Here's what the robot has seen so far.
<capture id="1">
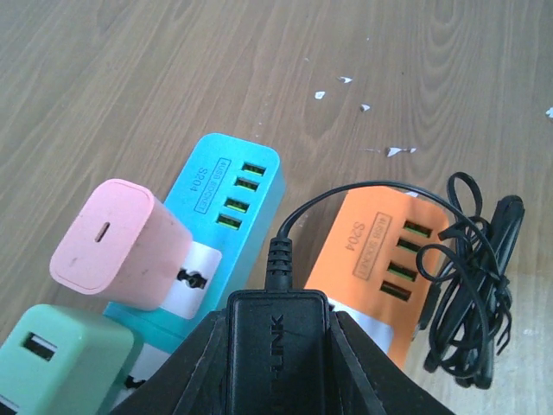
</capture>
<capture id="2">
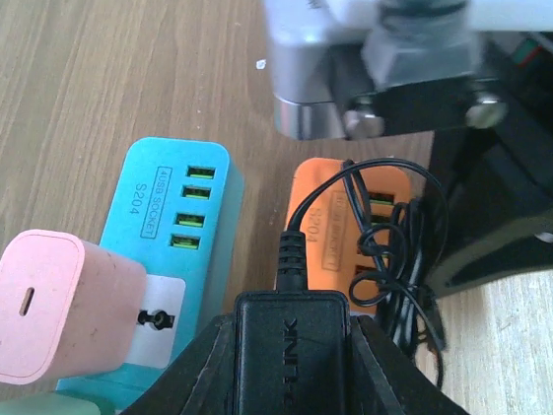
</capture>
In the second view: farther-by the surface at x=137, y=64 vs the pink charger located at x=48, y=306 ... 0.119 meters
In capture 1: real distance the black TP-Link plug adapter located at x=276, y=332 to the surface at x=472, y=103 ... 0.209 meters
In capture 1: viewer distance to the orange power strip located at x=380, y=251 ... 0.153 meters
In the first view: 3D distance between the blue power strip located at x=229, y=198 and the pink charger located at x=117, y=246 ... 0.065 meters
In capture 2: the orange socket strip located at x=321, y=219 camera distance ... 0.154 meters
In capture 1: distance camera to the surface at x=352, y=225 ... 0.159 meters
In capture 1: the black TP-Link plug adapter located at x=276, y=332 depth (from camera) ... 0.082 meters
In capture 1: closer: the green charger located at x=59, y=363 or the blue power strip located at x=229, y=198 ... the green charger
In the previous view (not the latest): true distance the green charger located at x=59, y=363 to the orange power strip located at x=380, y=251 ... 0.128 meters
